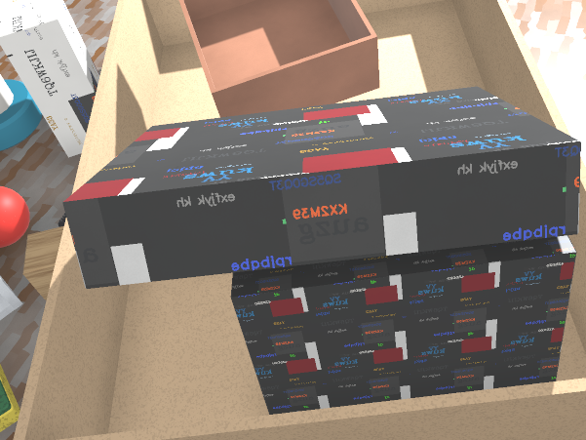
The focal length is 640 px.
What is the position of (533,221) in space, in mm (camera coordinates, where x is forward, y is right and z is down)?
(348, 133, 1)

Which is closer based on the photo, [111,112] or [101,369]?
[101,369]

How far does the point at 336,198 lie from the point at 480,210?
0.079 metres

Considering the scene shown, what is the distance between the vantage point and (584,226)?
0.458 metres

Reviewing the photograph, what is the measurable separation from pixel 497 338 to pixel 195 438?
0.659 ft

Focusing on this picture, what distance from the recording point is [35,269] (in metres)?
0.581

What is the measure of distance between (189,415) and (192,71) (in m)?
0.459

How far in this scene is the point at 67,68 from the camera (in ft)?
2.191

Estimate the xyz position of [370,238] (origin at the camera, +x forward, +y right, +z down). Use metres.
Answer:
(0.354, 0.043, 0.010)

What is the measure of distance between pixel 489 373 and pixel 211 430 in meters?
0.192

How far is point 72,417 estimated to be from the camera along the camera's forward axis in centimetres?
45.9

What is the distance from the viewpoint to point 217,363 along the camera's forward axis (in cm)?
53.9

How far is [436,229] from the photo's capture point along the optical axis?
351 mm

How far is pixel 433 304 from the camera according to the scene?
1.272 ft

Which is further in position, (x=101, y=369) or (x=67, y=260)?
(x=101, y=369)

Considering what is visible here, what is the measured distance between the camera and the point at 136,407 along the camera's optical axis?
525 mm

